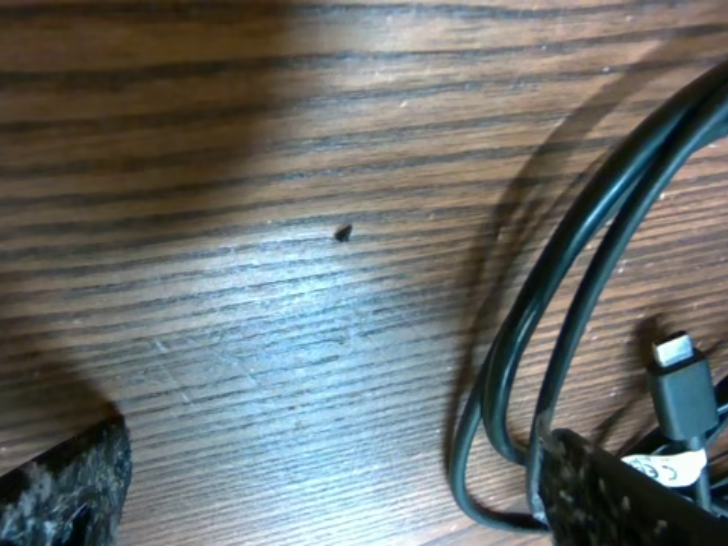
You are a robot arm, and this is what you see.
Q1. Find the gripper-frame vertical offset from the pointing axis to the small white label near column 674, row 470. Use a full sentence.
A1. The up/down move of the end effector in its own frame that lines it up with the small white label near column 674, row 470 is 37 millimeters down.

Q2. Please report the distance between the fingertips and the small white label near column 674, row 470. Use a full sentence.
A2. The distance separating the small white label near column 674, row 470 from the fingertips is 104 millimeters.

